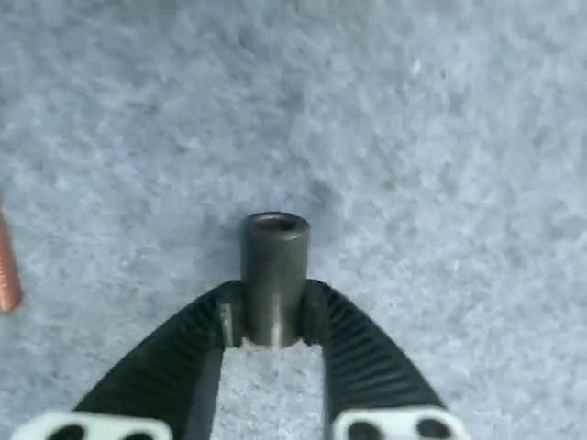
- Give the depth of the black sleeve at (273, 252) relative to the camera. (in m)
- That's 0.105 meters.
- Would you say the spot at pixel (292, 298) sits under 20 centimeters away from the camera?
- yes
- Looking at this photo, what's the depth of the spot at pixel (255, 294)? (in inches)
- It's about 4.3 inches away.
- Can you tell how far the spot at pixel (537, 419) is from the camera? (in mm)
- 154 millimeters or so.
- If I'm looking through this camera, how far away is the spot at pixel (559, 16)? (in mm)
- 105 millimeters.
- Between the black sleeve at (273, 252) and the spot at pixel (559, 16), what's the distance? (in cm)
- approx 9.4 centimeters
